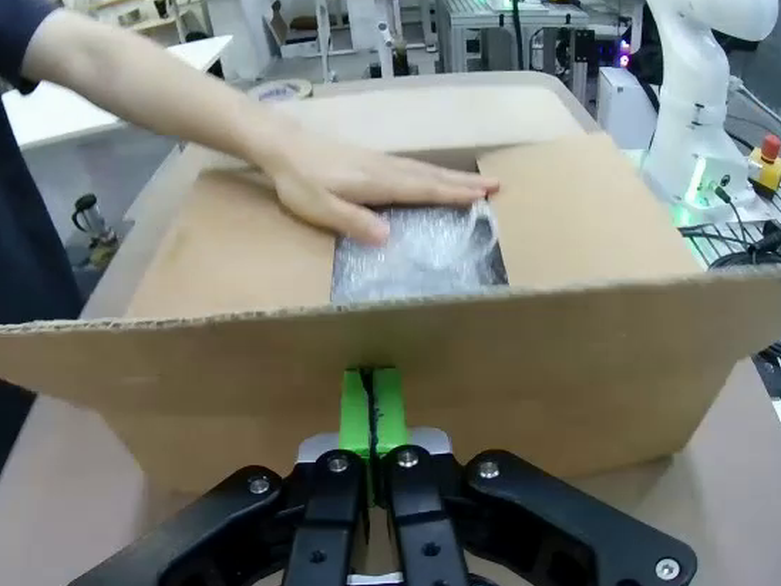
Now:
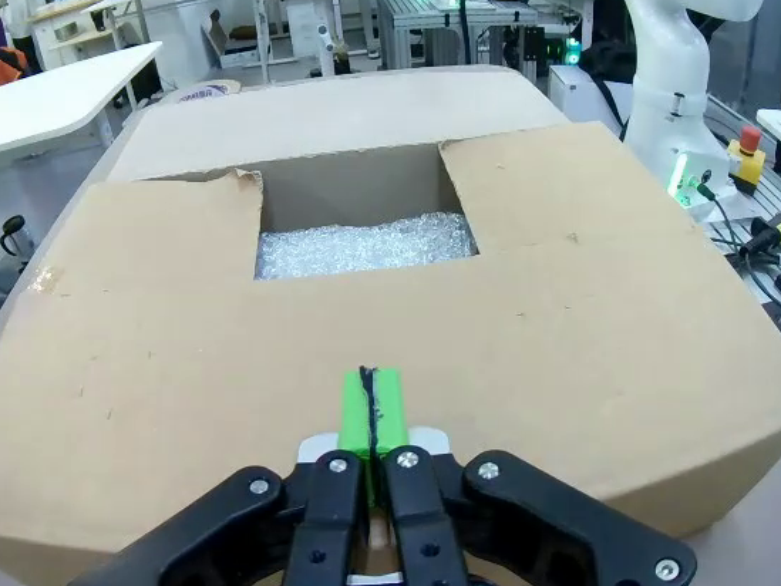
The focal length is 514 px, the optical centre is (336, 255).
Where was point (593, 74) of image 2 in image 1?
[640, 77]
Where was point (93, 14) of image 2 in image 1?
[156, 2]
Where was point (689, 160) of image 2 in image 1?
[708, 164]
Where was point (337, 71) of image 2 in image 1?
[395, 69]
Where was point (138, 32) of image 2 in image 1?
[201, 20]
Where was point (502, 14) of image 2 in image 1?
[555, 16]
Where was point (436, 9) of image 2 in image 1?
[491, 9]
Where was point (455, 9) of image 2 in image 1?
[509, 10]
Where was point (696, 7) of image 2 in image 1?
[716, 27]
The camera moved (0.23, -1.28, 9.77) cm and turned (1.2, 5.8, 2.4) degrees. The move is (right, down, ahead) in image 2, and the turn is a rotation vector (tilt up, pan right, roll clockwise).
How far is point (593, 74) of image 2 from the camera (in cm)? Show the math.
Match in image 1: (640, 77)
Lens distortion: too large to triangulate
Estimated depth ≈ 179.5 cm
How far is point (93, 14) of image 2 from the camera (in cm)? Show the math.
Match in image 1: (156, 2)
Lens distortion: too large to triangulate
Estimated depth ≈ 324.9 cm
